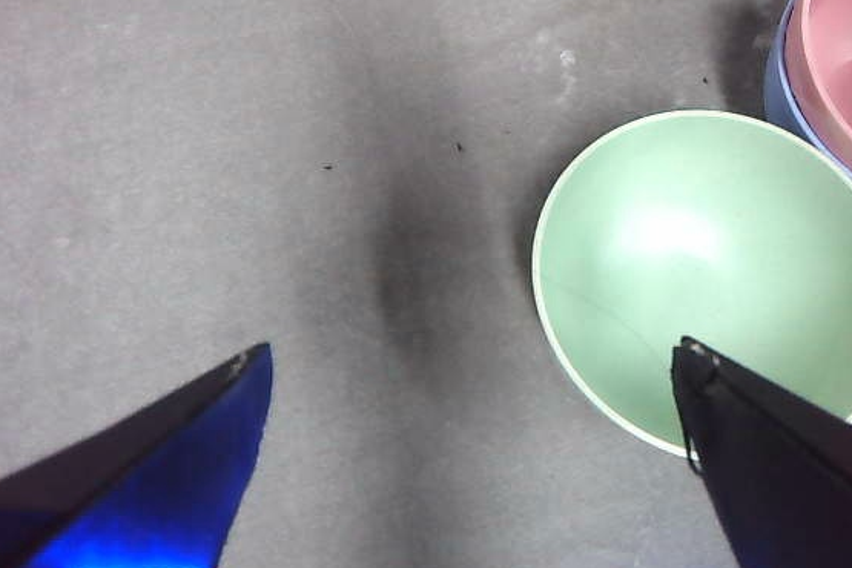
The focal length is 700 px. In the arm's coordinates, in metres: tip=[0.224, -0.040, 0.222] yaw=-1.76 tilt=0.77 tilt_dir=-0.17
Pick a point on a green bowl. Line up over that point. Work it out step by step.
Green bowl: at (702, 224)
Going straight down, the gripper lands at: (485, 463)
Error right in the image ≈ 0.111 m
Error up in the image ≈ 0.111 m
Image right, in the arm's axes = (cos(yaw), sin(yaw)) = (cos(-1.76), sin(-1.76)) = (-0.188, -0.982)
Image up, in the arm's axes = (-sin(yaw), cos(yaw)) = (0.982, -0.188)
Move = error right × image right + error up × image up = 0.111 × (-0.188, -0.982) + 0.111 × (0.982, -0.188) = (0.088, -0.130) m
Target = tip + move = (0.224, -0.040) + (0.088, -0.130) = (0.312, -0.170) m
Distance to move = √(0.088² + (-0.130)²) = 0.157 m
Lined up already (within 0.02 m)? 0.157 ≥ 0.02, so no
